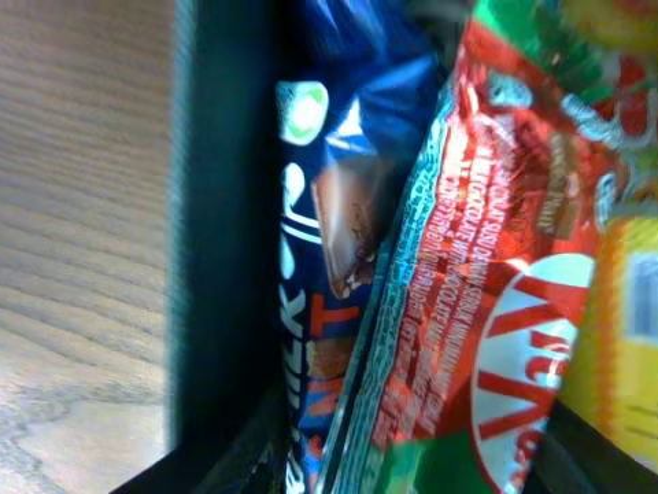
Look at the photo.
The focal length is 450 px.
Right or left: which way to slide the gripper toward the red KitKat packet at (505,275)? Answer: right
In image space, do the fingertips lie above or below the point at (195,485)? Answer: above
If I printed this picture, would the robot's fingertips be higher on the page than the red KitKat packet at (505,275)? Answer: no
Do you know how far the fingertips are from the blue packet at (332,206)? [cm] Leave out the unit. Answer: 4.6
